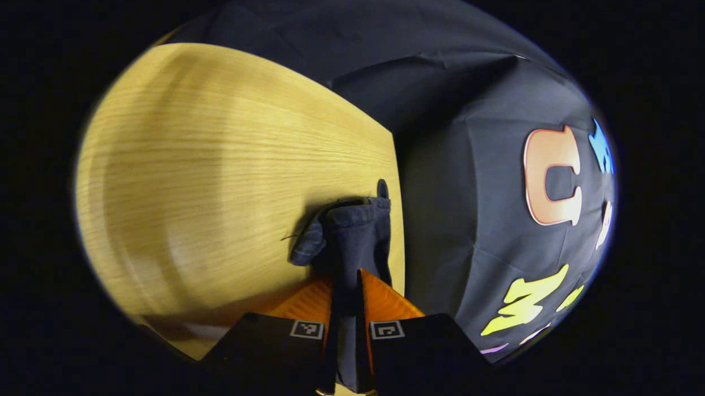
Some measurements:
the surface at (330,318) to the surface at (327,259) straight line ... 71 millimetres
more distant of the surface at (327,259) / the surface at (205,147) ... the surface at (327,259)
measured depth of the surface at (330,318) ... 72 millimetres
